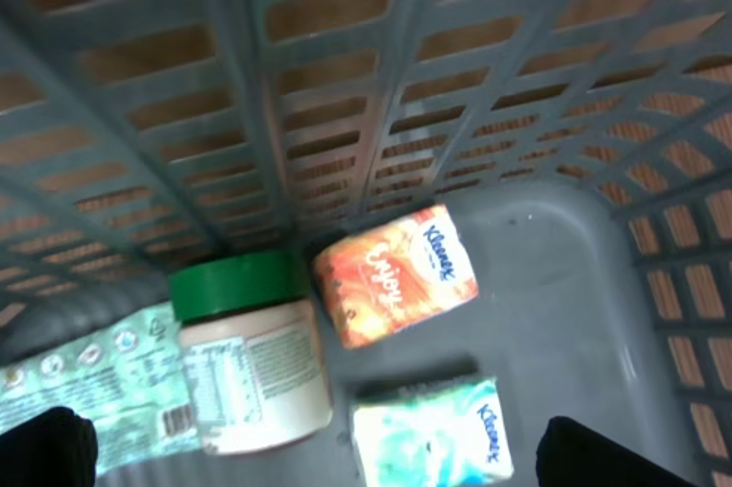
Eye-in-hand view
Direction check: does moving the teal packet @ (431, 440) to the basket @ (91, 143) mean going left or right in the image?

left

If the orange Kleenex pack stays put, which way does the basket @ (91, 143) go to reach it, right or left?

right

Which way, closer to the camera or farther from it, must the basket @ (91, 143) be carried to arrive at the orange Kleenex pack?

farther

Looking at this image, if the gripper moves 0.21 metres forward, will the fingertips travel beyond the teal packet? Yes or no?

yes

